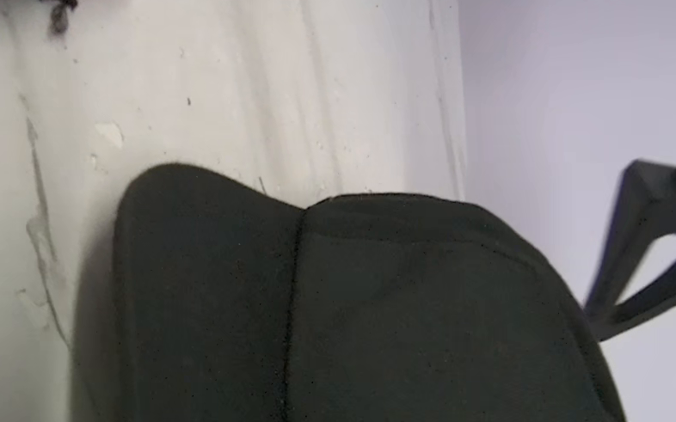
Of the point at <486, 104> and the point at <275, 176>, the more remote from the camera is the point at <486, 104>.
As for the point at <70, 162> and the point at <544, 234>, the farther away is the point at <544, 234>.
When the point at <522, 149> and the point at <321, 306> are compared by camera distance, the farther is the point at <522, 149>.
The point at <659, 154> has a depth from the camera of 55.3 cm.
